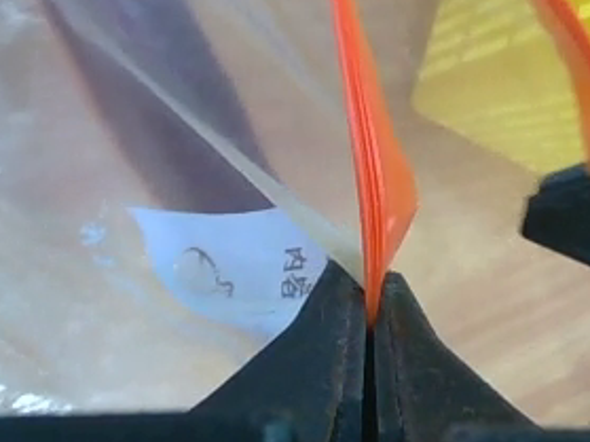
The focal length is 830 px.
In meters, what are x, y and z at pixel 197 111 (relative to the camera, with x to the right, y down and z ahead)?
(-0.038, -0.044, 0.334)

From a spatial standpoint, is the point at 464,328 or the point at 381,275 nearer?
the point at 381,275

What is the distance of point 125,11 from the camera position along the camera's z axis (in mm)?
334

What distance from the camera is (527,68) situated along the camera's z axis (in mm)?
404

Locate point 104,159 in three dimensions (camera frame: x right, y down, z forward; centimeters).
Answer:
(-8.0, -2.7, 36.1)

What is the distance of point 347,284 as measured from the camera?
0.130 meters

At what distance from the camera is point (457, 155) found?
51.2cm

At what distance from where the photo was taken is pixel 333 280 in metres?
0.132

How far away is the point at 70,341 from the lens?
0.366 meters

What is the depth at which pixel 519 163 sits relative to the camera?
1.740 feet

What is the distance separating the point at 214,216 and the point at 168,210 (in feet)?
0.070

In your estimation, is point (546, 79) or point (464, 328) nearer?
point (546, 79)

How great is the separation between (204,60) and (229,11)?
2.2 centimetres

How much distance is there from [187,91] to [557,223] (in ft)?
0.617

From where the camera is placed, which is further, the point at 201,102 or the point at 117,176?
the point at 117,176

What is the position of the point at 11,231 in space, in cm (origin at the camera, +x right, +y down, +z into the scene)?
(-12.1, 0.4, 36.6)

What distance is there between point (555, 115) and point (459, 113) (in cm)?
6.5

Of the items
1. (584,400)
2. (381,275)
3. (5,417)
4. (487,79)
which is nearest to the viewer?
(5,417)

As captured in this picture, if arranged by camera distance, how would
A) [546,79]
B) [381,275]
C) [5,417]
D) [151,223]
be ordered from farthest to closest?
[546,79] → [151,223] → [381,275] → [5,417]

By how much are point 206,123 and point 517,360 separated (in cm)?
28.8

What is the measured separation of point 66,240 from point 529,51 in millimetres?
235

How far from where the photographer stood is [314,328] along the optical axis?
10.9 cm

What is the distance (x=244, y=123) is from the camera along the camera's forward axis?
1.080ft
